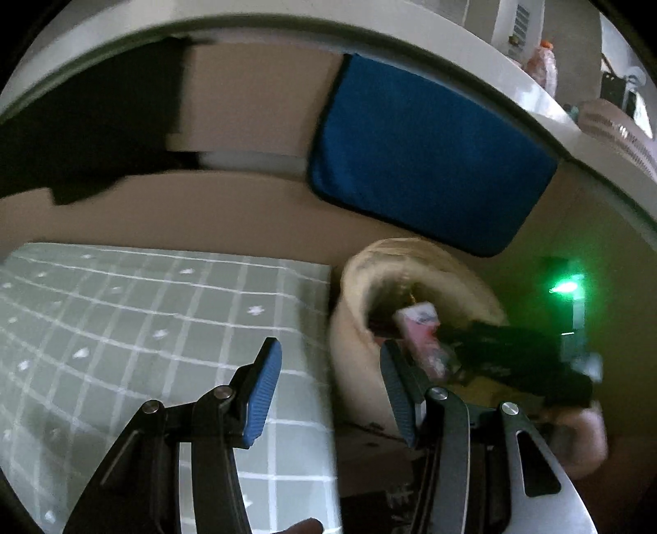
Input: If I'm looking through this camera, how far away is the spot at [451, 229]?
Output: The depth is 332 mm.
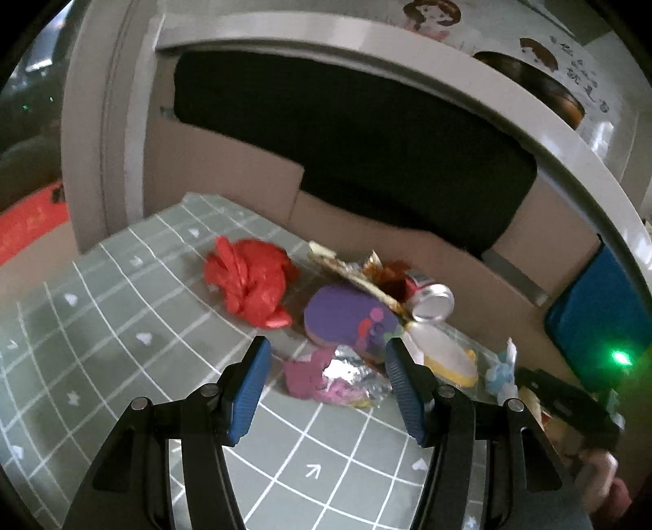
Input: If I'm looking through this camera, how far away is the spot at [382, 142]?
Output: The depth is 275 mm.
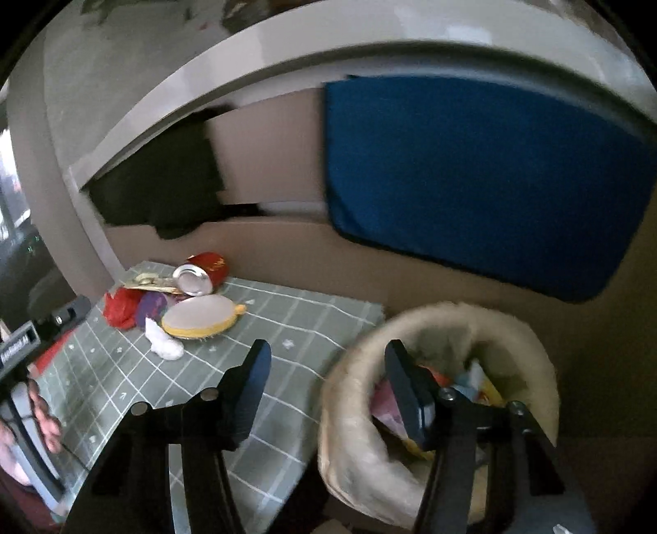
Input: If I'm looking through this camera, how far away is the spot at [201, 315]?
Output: The depth is 298 mm.
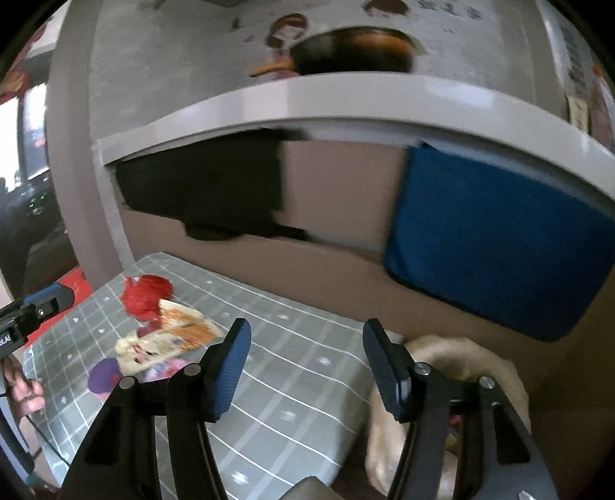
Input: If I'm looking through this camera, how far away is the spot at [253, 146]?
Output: The depth is 301 mm.
